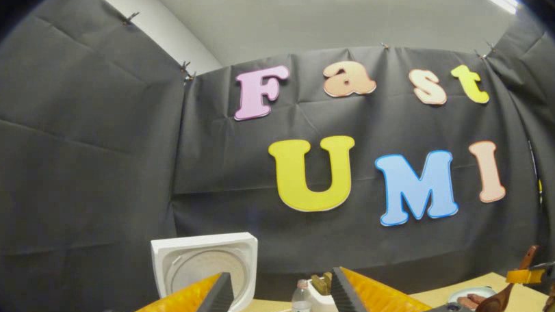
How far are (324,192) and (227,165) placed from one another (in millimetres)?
471

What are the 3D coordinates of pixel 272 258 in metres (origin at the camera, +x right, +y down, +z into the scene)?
(-0.024, 0.481, 0.811)

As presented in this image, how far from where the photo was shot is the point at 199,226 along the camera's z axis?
94.1 cm

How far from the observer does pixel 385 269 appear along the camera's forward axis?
0.68 meters

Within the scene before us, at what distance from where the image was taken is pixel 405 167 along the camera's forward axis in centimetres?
78.6

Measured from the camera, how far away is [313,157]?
91.6 centimetres

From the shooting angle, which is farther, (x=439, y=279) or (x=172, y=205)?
(x=172, y=205)

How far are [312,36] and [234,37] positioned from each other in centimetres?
101.6

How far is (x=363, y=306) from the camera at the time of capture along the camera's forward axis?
0.08 m

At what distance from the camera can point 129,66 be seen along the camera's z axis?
2.642 feet

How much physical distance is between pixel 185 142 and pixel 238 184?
44.3cm

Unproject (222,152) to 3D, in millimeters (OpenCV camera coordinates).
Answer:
(-271, -20, 1047)

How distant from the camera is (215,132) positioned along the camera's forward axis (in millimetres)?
1110

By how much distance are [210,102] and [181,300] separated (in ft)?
4.13

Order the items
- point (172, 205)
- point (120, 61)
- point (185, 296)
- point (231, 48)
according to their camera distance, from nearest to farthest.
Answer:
1. point (185, 296)
2. point (120, 61)
3. point (172, 205)
4. point (231, 48)

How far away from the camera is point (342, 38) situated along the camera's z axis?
2.21 metres

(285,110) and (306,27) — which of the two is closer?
(285,110)

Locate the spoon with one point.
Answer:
[497, 303]
